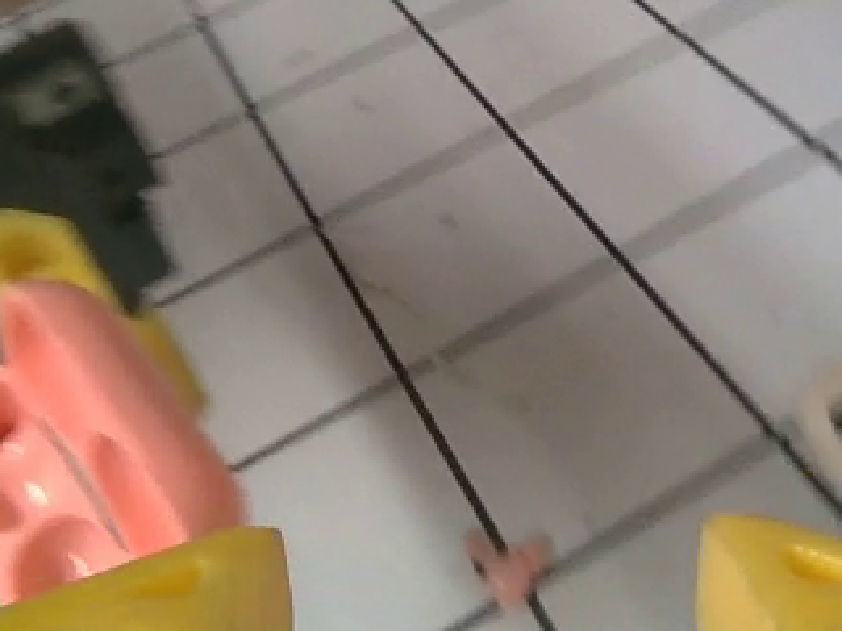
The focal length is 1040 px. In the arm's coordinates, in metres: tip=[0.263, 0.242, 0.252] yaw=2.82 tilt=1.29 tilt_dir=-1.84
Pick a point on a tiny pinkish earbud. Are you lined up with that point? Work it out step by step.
Tiny pinkish earbud: at (509, 561)
Where the gripper would land if it went straight down: below the image
Offset right in the image ≈ -0.031 m
Offset up in the image ≈ 0.118 m
Image right, in the arm's axes = (cos(yaw), sin(yaw)) = (cos(2.82), sin(2.82)) = (-0.949, 0.316)
Image up, in the arm's axes = (-sin(yaw), cos(yaw)) = (-0.316, -0.949)
Move = offset right * image right + offset up * image up = -0.031 * (-0.949, 0.316) + 0.118 * (-0.316, -0.949) = (-0.008, -0.122) m
Target = tip + move = (0.263, 0.242) + (-0.008, -0.122) = (0.255, 0.120) m
Length of the move = sqrt((-0.008)^2 + (-0.122)^2) = 0.122 m
Lined up (within 0.02 m)? 0.122 >= 0.02, so no
